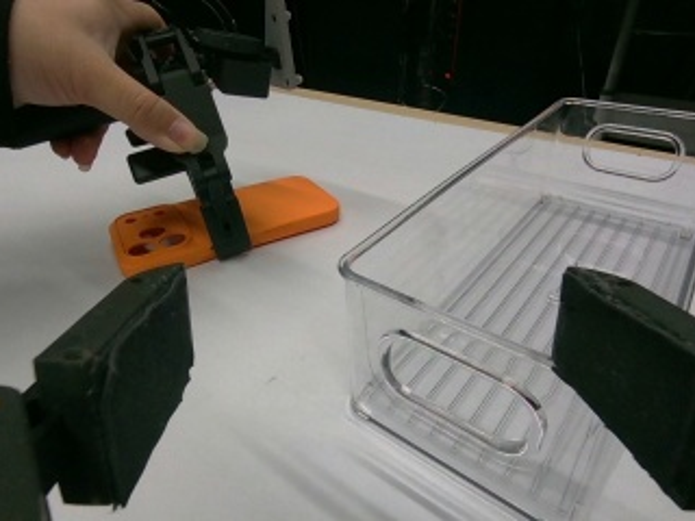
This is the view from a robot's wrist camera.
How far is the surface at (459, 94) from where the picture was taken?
about 206.5 centimeters
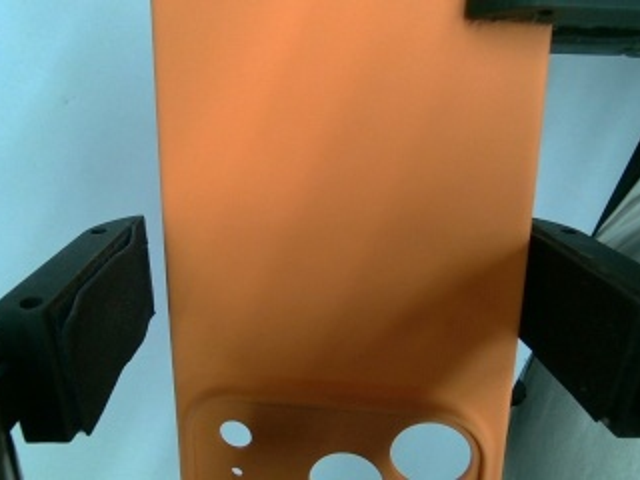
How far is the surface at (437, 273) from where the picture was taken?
about 8.1 centimeters
